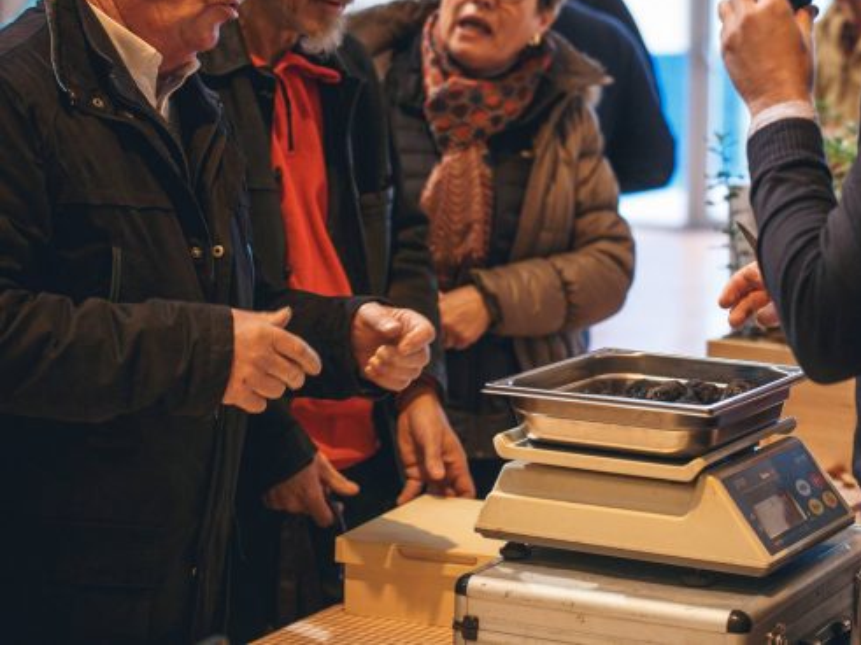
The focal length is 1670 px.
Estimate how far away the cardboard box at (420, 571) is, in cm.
220.7
